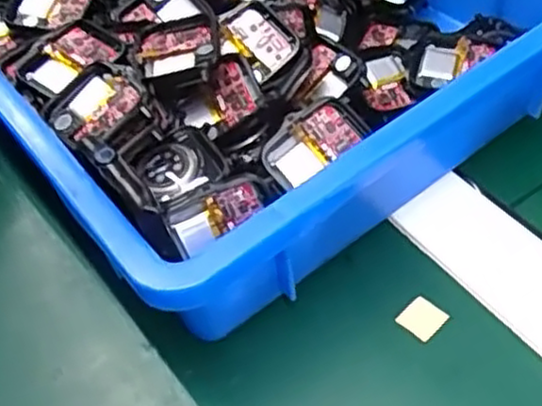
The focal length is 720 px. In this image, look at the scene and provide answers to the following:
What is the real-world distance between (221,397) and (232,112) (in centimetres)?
11.8

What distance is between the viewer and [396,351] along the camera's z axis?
276 mm

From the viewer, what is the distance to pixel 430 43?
348mm

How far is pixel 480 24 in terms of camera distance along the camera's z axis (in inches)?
14.28

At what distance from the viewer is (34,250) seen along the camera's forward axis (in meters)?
0.339

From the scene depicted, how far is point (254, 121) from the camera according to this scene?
0.306 m

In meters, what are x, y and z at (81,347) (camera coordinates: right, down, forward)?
(-0.075, 0.058, 0.296)

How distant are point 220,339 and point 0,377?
0.289 feet

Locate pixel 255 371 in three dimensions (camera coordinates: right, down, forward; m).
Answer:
(-0.005, 0.065, 0.279)

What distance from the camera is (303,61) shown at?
329mm

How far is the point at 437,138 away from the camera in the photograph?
0.933ft

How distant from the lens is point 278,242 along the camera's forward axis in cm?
24.6

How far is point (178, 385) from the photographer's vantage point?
277 mm

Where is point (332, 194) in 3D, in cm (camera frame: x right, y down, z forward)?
(2.2, -0.3, 25.4)
